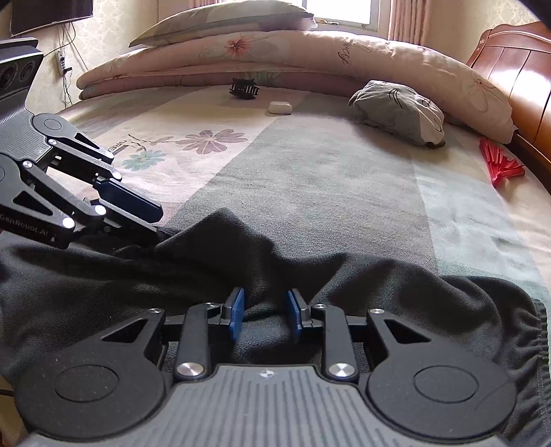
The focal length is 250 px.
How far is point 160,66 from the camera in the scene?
75.4 centimetres

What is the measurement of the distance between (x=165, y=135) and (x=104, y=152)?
25.7 centimetres

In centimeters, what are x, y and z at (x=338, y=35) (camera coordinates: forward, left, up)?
(56.6, -21.4, 59.9)

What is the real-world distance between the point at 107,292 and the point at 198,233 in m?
0.075

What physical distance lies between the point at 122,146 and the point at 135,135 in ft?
0.161

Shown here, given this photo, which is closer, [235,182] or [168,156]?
[235,182]

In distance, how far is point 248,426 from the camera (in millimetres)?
39

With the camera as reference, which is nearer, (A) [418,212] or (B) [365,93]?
(A) [418,212]

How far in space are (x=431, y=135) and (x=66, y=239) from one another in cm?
52.1

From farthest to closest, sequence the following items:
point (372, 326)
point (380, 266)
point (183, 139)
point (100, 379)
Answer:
point (183, 139), point (380, 266), point (372, 326), point (100, 379)

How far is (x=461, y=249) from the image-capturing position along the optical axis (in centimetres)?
19.8

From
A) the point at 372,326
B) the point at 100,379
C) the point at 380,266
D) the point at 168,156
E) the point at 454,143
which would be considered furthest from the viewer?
the point at 454,143

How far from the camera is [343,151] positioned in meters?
0.343

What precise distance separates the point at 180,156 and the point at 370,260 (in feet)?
0.940

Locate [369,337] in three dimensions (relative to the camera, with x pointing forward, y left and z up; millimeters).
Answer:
(81, -36, -35)

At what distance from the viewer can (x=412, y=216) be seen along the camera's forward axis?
232mm

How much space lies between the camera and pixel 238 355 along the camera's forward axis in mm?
124

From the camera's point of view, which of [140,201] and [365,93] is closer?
[140,201]

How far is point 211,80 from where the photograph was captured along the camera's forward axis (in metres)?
0.737

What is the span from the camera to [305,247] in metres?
0.200

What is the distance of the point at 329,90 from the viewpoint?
64.6cm

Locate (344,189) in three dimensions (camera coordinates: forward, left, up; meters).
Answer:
(0.263, -0.083, 0.050)

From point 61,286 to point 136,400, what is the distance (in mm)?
162
